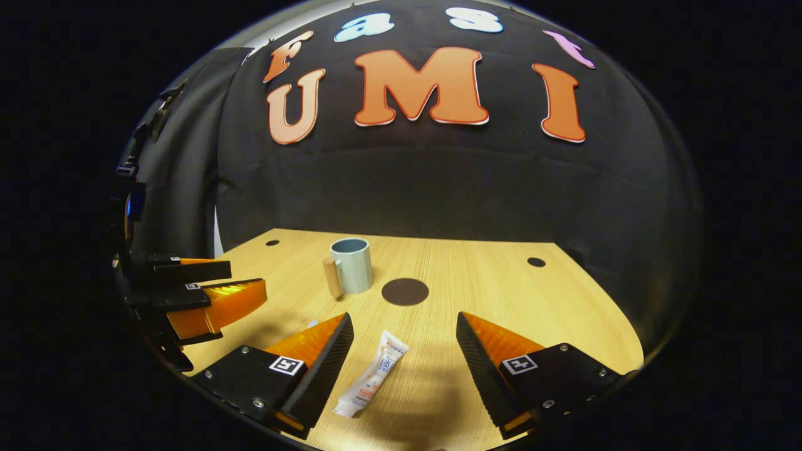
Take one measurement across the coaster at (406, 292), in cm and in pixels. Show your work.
True size ≈ 8.5 cm
Edges: (381, 292), (428, 292)
Size in pixels = 428 - 381 = 47 px
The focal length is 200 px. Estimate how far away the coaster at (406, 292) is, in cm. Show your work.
Distance = focal length × true size / size in pixels = 200 × 8.5 / 47 = 36.2 cm
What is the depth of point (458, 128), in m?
0.419
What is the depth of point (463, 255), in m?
0.475
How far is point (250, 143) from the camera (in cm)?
56.1
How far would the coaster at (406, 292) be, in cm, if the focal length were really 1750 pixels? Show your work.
Distance = focal length × true size / size in pixels = 1750 × 8.5 / 47 = 316.5 cm
